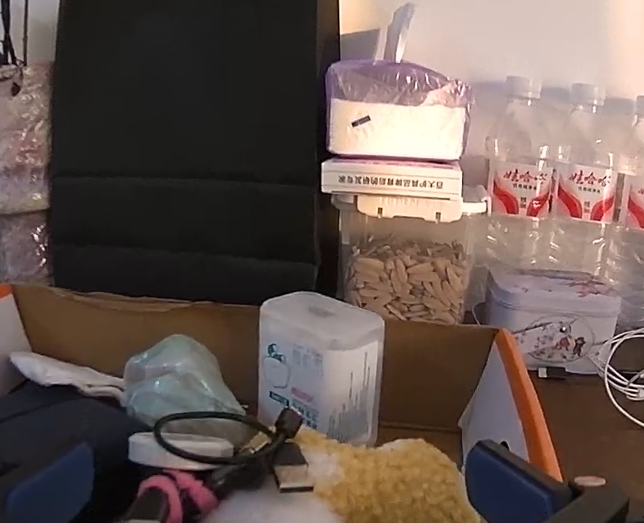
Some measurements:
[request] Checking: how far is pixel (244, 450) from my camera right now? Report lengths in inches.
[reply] 8.0 inches
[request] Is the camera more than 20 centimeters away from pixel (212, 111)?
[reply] Yes
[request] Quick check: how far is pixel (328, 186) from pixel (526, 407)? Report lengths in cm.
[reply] 22.4 centimeters
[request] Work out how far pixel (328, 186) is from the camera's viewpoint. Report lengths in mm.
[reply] 404 millimeters
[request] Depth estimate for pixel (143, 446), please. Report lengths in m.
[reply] 0.198 meters
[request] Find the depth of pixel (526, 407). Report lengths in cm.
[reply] 23.0 centimeters
